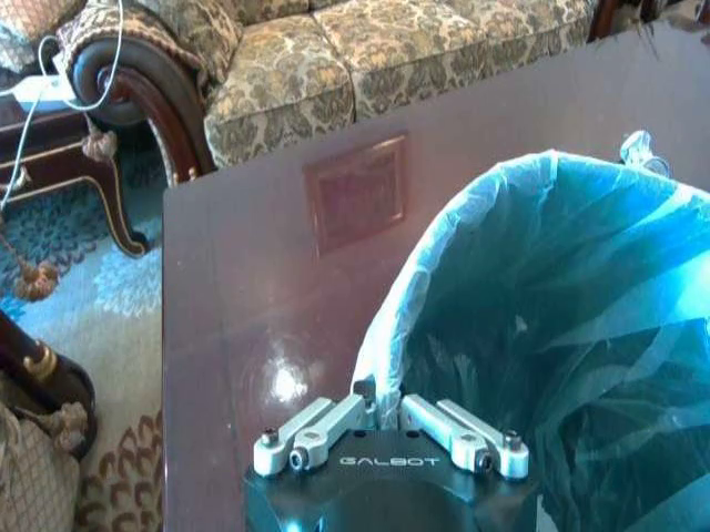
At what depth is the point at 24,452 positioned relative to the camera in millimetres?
840

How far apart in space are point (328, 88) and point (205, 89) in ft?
1.369

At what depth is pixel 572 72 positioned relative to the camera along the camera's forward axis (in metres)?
1.038

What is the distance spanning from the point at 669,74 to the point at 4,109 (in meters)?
1.976

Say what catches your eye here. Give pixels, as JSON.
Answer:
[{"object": "trash bin", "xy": [466, 238]}]

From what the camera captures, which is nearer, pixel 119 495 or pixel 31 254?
pixel 119 495

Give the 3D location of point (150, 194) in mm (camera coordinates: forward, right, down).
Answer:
(1705, -994, -261)

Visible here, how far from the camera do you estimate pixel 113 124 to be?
1.118 meters

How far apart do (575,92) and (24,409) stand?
1.567m

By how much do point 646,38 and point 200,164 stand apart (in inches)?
58.68

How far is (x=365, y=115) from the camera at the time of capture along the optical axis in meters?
1.330

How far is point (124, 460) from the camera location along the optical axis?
103.1cm

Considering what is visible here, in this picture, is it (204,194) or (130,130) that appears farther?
(130,130)

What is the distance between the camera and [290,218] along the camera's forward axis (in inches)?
29.99

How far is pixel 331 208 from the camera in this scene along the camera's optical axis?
770 mm

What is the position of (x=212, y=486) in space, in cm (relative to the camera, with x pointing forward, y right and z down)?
(45.6, -18.8, 20.9)

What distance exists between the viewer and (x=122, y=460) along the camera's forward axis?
103.2 cm

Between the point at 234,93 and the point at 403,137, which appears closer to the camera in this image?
the point at 403,137
